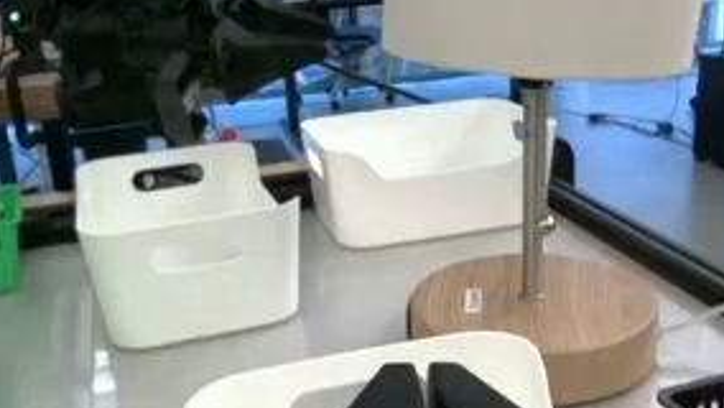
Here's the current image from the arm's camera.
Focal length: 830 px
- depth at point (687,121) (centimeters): 440.1
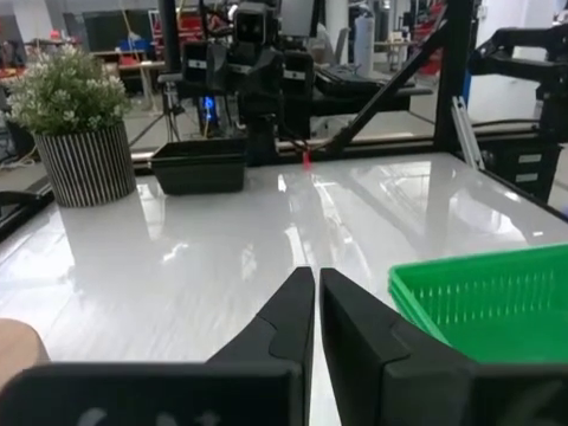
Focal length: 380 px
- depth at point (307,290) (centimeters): 8.7
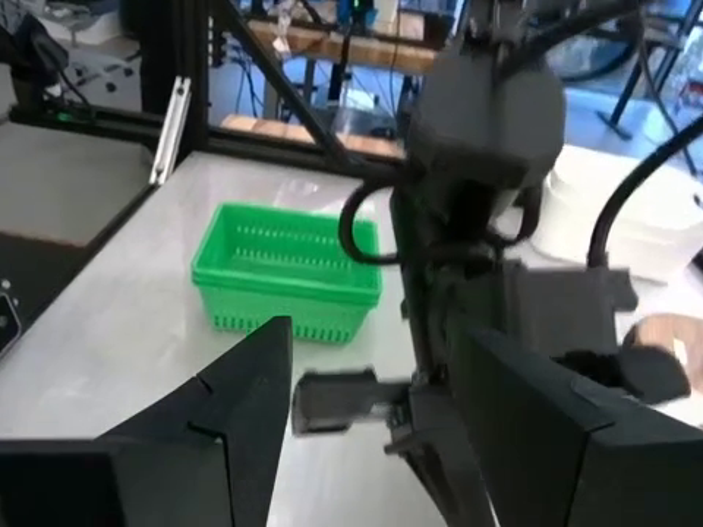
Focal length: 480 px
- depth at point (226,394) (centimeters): 6.8
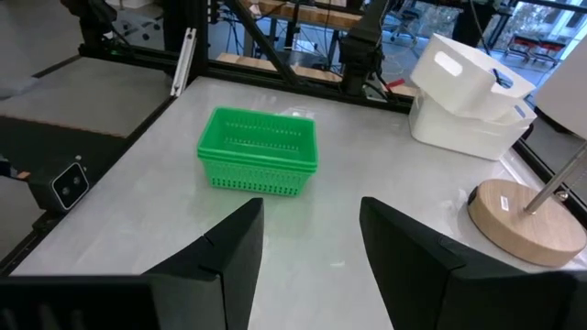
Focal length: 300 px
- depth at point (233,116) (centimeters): 45.6
